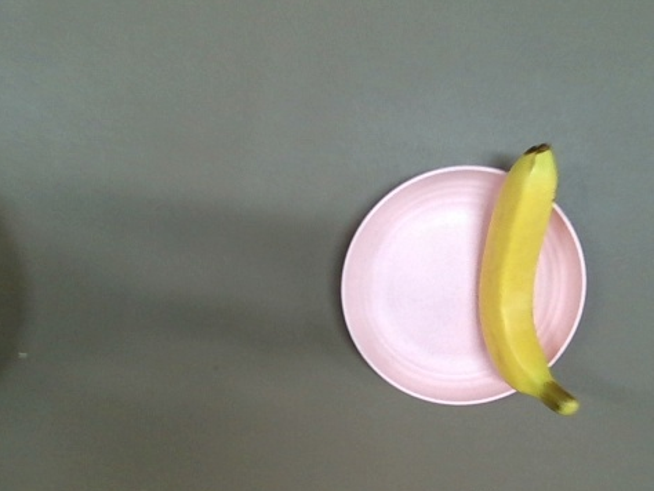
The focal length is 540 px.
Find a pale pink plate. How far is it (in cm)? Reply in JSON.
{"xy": [410, 273], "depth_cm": 44.6}
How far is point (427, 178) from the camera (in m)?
0.424
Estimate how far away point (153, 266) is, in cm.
46.5
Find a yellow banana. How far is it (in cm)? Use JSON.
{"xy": [520, 215], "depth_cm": 36.3}
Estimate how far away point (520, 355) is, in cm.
39.2
